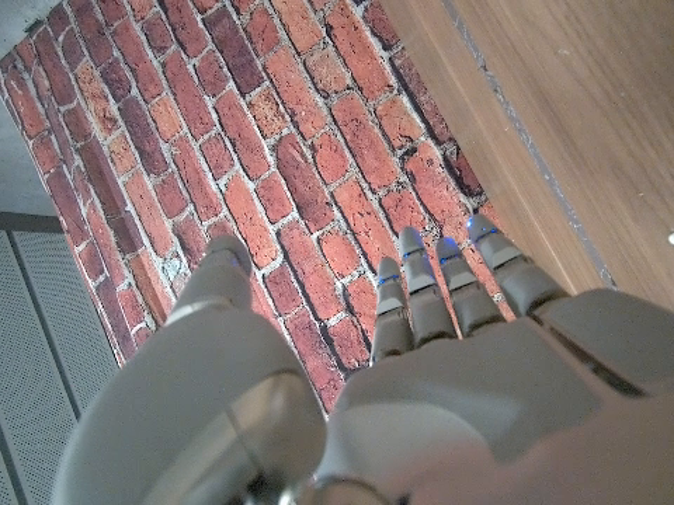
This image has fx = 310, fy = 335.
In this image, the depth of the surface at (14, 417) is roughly 44.1 in.
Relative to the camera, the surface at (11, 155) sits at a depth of 47.1 in.
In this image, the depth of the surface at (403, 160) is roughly 21.5 in.
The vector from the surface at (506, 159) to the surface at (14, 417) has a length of 60.8 in.
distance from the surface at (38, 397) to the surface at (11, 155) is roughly 29.6 in
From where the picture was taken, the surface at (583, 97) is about 6.2 in away.
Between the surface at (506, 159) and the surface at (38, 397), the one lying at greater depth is the surface at (38, 397).
